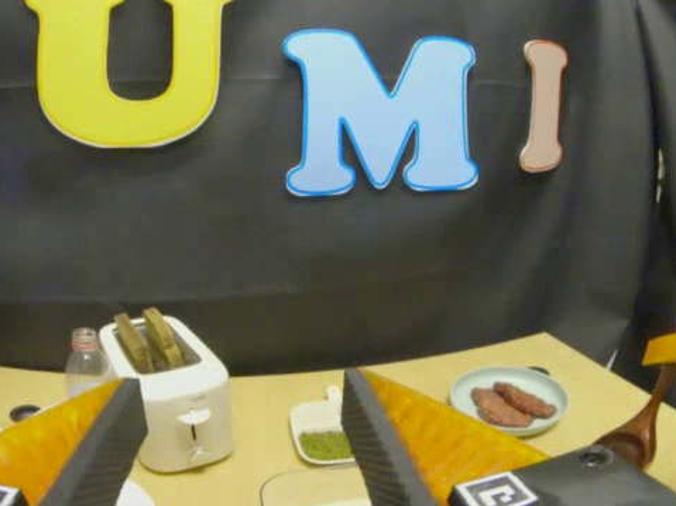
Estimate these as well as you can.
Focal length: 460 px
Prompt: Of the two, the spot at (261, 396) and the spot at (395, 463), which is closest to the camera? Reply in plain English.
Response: The spot at (395, 463) is closest.

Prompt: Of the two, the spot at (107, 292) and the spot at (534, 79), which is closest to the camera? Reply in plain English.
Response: The spot at (107, 292) is closest.

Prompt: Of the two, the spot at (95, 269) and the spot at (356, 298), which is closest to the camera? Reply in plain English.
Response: The spot at (95, 269) is closest.

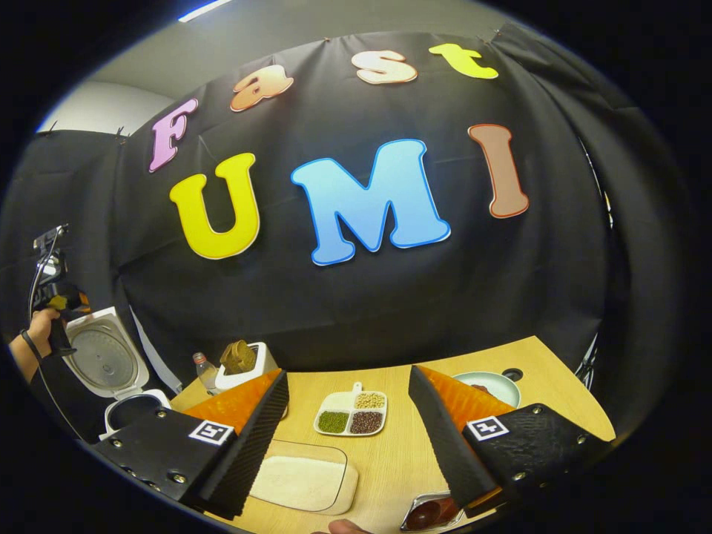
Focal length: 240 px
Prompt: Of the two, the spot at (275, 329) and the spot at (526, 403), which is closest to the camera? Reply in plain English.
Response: The spot at (526, 403) is closest.

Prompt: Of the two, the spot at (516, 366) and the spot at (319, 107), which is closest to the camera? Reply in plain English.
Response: The spot at (516, 366) is closest.

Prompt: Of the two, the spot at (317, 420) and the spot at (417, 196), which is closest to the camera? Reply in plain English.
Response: The spot at (317, 420) is closest.

